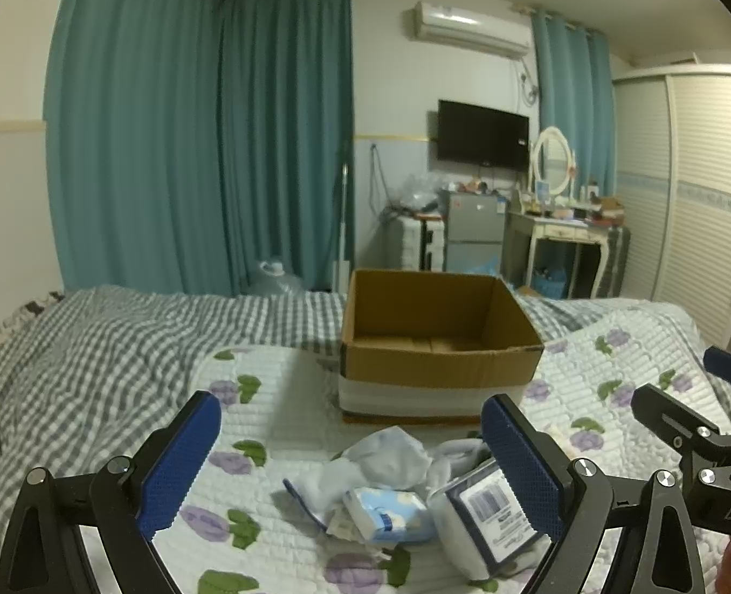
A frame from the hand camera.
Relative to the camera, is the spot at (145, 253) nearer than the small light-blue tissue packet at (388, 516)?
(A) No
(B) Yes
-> (A) No
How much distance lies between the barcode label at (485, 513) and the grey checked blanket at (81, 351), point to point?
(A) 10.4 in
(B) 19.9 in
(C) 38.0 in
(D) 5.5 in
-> (B) 19.9 in
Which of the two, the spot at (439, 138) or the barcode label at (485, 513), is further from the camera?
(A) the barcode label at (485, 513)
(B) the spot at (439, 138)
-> (B) the spot at (439, 138)
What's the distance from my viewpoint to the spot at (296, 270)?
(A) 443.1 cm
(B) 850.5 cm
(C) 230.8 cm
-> (C) 230.8 cm
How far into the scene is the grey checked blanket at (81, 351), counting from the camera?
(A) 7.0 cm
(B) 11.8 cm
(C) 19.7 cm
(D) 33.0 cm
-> (D) 33.0 cm
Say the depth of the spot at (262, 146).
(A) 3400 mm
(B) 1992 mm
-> (B) 1992 mm
